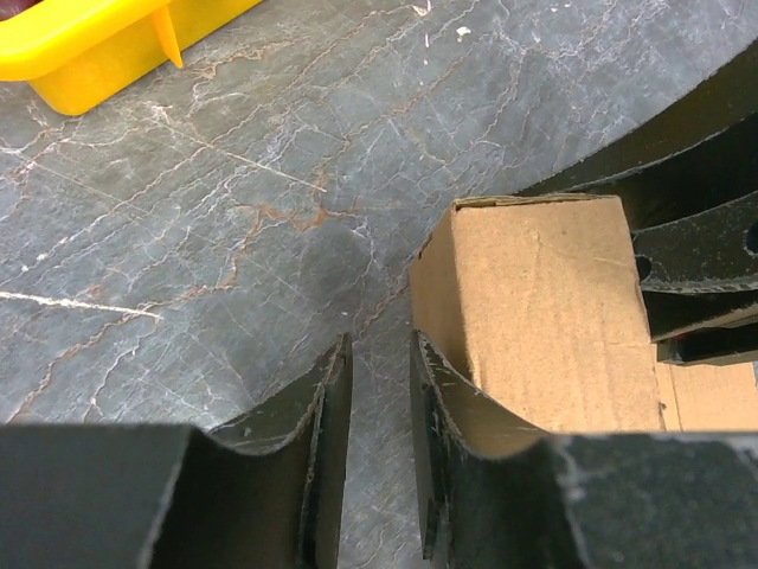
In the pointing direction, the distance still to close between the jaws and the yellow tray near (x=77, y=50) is 6.8 cm.
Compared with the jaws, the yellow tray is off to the left.
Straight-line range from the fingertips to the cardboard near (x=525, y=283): 5.0 cm.
